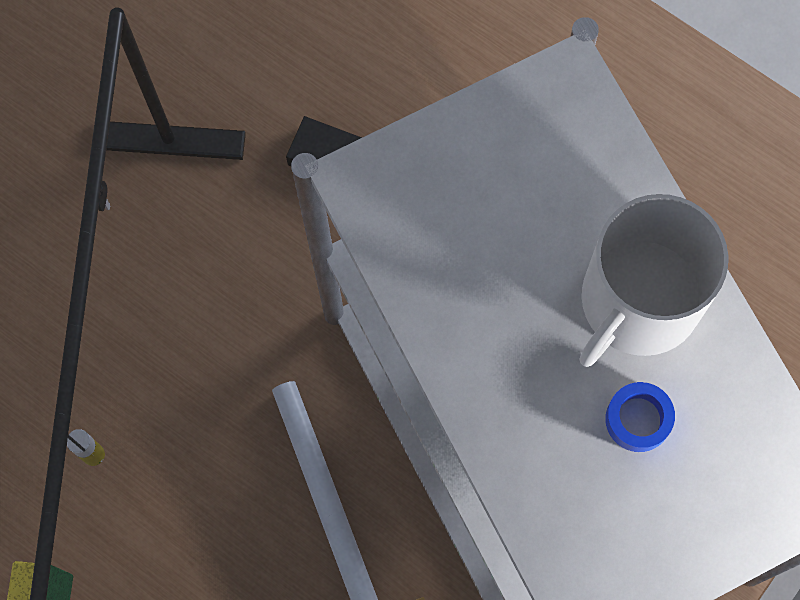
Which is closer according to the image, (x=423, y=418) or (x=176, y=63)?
(x=423, y=418)

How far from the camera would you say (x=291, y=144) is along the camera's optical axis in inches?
66.87

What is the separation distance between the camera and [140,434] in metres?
1.648

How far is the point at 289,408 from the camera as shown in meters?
1.627

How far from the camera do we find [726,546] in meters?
1.163

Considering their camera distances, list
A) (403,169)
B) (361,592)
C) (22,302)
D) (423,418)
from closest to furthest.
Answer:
(403,169)
(423,418)
(361,592)
(22,302)

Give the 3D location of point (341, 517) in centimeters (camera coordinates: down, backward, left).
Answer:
(21.4, -160.0, 5.8)

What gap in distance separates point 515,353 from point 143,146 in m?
0.658

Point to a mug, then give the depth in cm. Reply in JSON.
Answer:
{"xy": [652, 276], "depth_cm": 121.2}

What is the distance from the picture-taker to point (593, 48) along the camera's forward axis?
1265mm

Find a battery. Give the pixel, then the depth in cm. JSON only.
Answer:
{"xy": [89, 445], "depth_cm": 142.3}

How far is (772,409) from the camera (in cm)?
118.9

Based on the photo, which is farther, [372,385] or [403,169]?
[372,385]

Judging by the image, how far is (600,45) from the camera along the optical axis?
5.756 ft

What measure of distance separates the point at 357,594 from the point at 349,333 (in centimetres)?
26.4

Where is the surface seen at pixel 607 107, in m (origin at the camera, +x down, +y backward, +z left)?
(-0.148, -1.252, -0.160)

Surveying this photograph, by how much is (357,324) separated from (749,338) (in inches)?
21.55

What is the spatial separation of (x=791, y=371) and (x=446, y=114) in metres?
0.586

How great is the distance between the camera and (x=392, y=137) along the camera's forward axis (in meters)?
1.248
